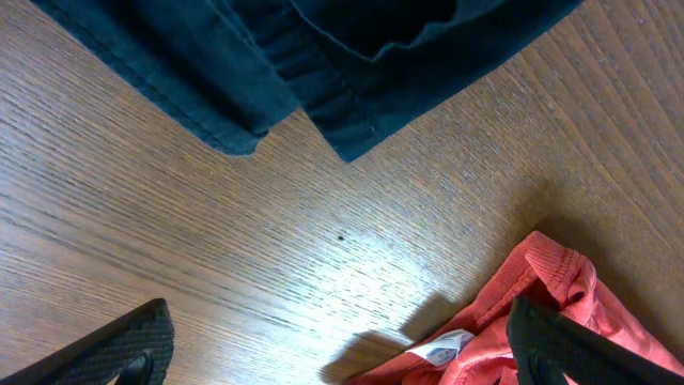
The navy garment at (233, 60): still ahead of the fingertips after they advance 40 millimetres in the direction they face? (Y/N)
N
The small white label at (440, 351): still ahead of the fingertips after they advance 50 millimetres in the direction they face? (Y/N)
Y
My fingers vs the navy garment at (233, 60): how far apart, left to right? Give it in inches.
1.1 inches left
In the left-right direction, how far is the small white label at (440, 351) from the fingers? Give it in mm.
58 millimetres right
